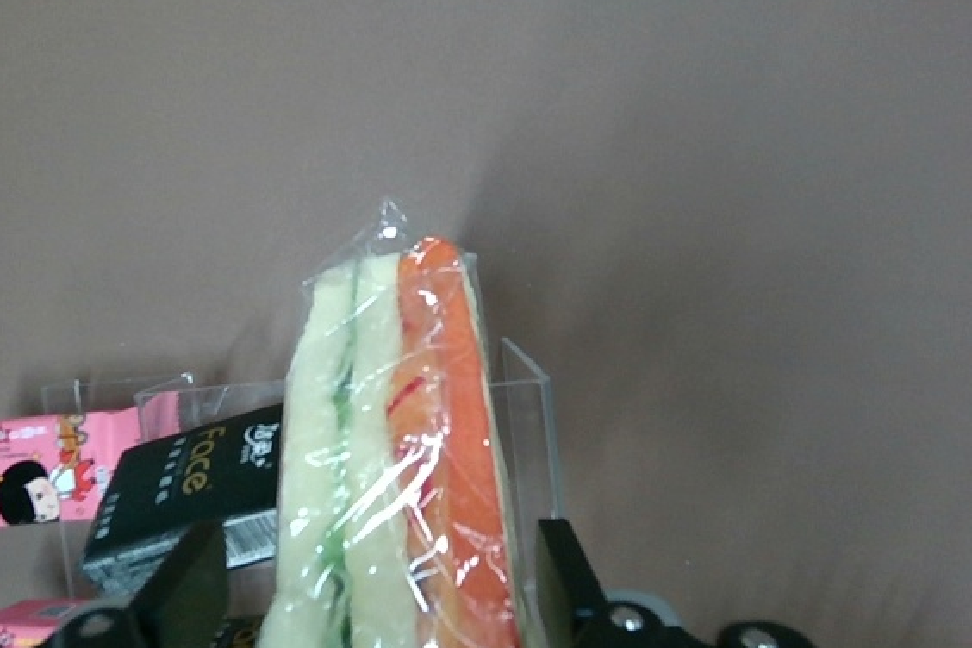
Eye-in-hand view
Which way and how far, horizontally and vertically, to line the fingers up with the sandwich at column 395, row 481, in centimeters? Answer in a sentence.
Shift it 0.3 centimeters right and 1.9 centimeters up.
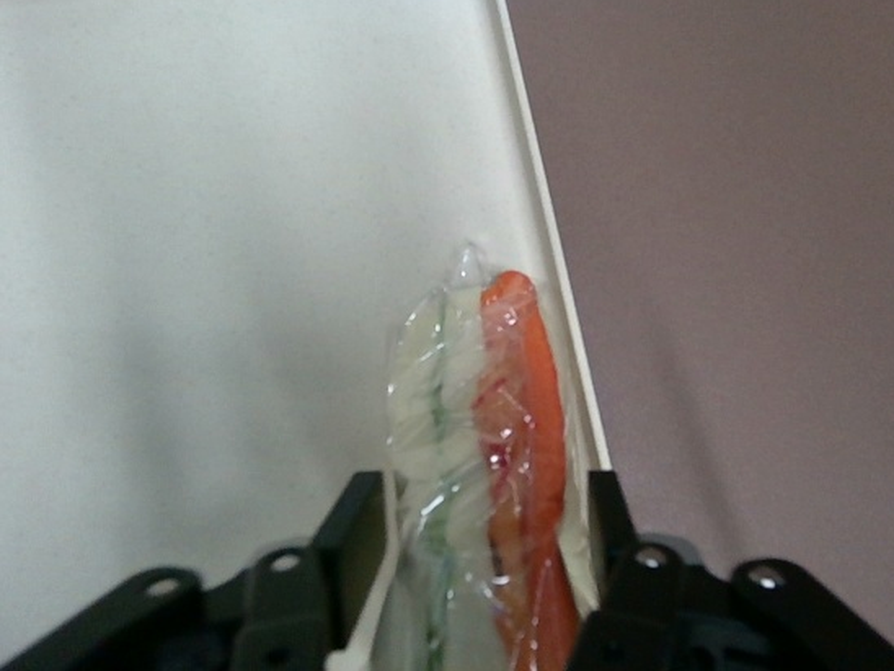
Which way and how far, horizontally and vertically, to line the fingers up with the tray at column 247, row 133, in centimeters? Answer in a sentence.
Shift it 9.1 centimeters left and 9.6 centimeters up.
